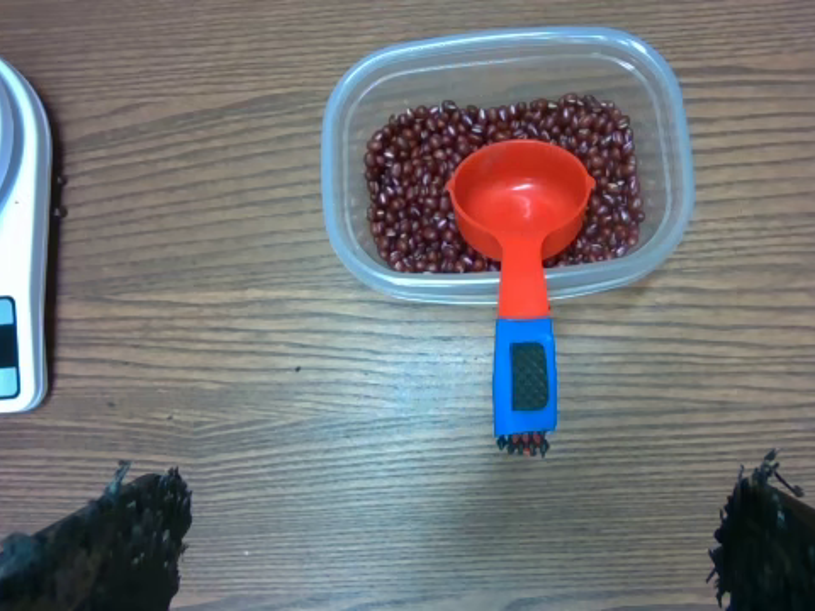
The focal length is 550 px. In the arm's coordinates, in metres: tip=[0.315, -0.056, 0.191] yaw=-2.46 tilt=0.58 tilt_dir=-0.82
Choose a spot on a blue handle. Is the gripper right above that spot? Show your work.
Blue handle: pixel (523, 379)
Where the gripper would land: (477, 424)
Error right in the picture ~ 0.017 m
Error up in the picture ~ 0.023 m
Picture right, in the arm's axes = (cos(yaw), sin(yaw)) = (cos(-2.46), sin(-2.46)) = (-0.777, -0.630)
Picture up, in the arm's axes = (-sin(yaw), cos(yaw)) = (0.630, -0.777)
Move = error right * picture right + error up * picture up = 0.017 * (-0.777, -0.630) + 0.023 * (0.630, -0.777) = (0.001, -0.029) m
Target = tip + move = (0.315, -0.056) + (0.001, -0.029) = (0.316, -0.085) m
Length of the move = sqrt(0.001**2 + (-0.029)**2) = 0.029 m
Lined up (within 0.02 m)? 0.029 >= 0.02, so no
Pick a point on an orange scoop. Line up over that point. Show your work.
Orange scoop: pixel (520, 185)
Where the gripper would land: (477, 424)
Error right in the picture ~ 0.022 m
Error up in the picture ~ 0.122 m
Picture right, in the arm's axes = (cos(yaw), sin(yaw)) = (cos(-2.46), sin(-2.46)) = (-0.777, -0.630)
Picture up, in the arm's axes = (-sin(yaw), cos(yaw)) = (0.630, -0.777)
Move = error right * picture right + error up * picture up = 0.022 * (-0.777, -0.630) + 0.122 * (0.630, -0.777) = (0.060, -0.109) m
Target = tip + move = (0.315, -0.056) + (0.060, -0.109) = (0.375, -0.165) m
Length of the move = sqrt(0.060**2 + (-0.109)**2) = 0.124 m
Lined up before the move (within 0.02 m)? 0.124 >= 0.02, so no
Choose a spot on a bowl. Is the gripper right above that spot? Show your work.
Bowl: pixel (501, 67)
Where the gripper would land: (477, 424)
Error right in the picture ~ 0.011 m
Error up in the picture ~ 0.166 m
Picture right, in the arm's axes = (cos(yaw), sin(yaw)) = (cos(-2.46), sin(-2.46)) = (-0.777, -0.630)
Picture up, in the arm's axes = (-sin(yaw), cos(yaw)) = (0.630, -0.777)
Move = error right * picture right + error up * picture up = 0.011 * (-0.777, -0.630) + 0.166 * (0.630, -0.777) = (0.096, -0.136) m
Target = tip + move = (0.315, -0.056) + (0.096, -0.136) = (0.411, -0.192) m
Length of the move = sqrt(0.096**2 + (-0.136)**2) = 0.166 m
Lined up (within 0.02 m)? 0.166 >= 0.02, so no
